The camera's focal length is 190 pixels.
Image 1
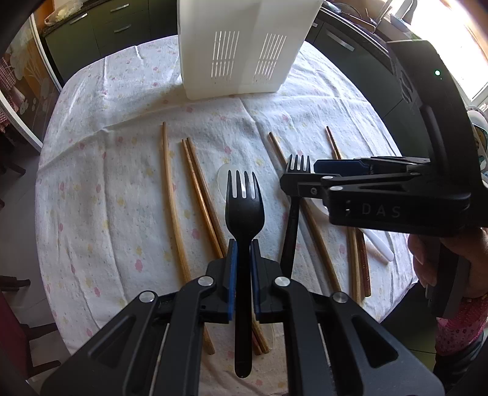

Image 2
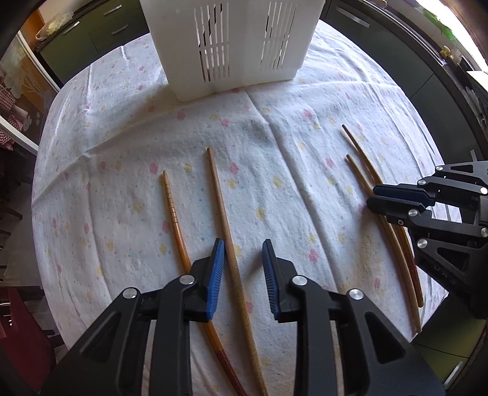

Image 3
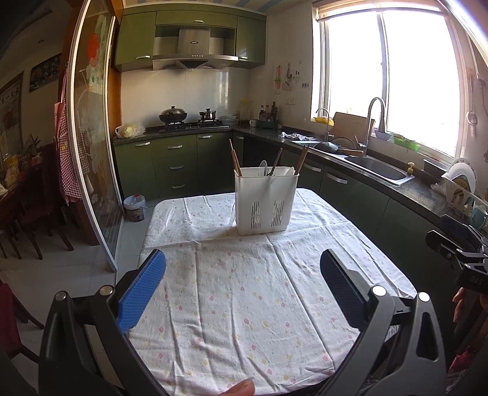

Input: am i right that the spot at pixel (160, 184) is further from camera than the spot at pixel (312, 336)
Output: yes
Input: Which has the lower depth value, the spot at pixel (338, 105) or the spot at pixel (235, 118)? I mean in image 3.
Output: the spot at pixel (338, 105)
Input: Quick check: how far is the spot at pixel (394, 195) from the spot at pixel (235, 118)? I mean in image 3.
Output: 221.4 centimetres
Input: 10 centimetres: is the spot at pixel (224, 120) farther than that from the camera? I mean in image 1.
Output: yes
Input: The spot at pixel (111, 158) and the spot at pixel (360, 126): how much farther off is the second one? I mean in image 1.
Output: 8.6 centimetres
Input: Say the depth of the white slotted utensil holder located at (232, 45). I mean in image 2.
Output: 11.2 centimetres
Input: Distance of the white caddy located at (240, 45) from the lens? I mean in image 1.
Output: 14.6 centimetres
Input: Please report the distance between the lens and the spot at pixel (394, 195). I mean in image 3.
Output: 57.6 centimetres
